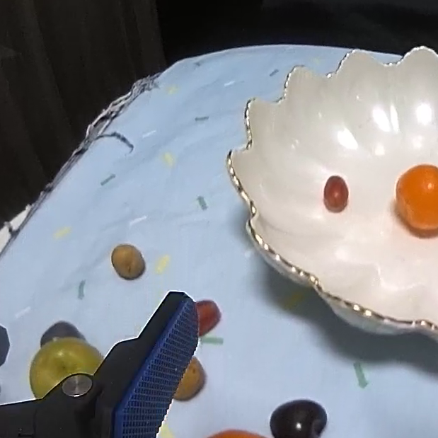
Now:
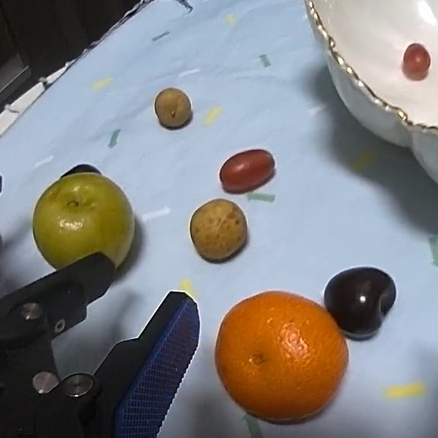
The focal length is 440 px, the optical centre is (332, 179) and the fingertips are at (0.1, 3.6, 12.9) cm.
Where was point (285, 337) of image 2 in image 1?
out of view
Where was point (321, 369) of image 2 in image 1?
out of view
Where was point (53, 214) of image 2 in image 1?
[47, 378]
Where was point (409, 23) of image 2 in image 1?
[329, 152]
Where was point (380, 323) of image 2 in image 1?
out of view
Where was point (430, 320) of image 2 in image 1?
[359, 433]
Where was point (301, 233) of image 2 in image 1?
[248, 371]
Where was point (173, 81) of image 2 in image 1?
[125, 231]
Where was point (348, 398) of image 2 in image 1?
out of view
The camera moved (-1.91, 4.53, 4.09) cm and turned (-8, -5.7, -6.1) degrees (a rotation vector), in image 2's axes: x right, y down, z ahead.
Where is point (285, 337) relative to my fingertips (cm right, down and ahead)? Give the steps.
Same point in image 1: out of view, so can't triangulate
Depth ≈ 13.2 cm
Right of the camera ≈ -1.5 cm
Down from the camera ≈ 5.0 cm
Offset = (right, down, depth) − fingertips = (-1.5, 5.0, 13.2) − (0.1, 3.6, 12.9) = (-1.6, 1.4, 0.3) cm
Between the fingers? maybe
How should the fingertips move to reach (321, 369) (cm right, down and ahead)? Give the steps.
Same point in image 1: out of view, so can't triangulate
Depth ≈ 13.0 cm
Right of the camera ≈ -0.3 cm
Down from the camera ≈ 6.0 cm
Offset = (right, down, depth) − fingertips = (-0.3, 6.0, 13.0) − (0.1, 3.6, 12.9) = (-0.4, 2.4, 0.1) cm
Between the fingers? no
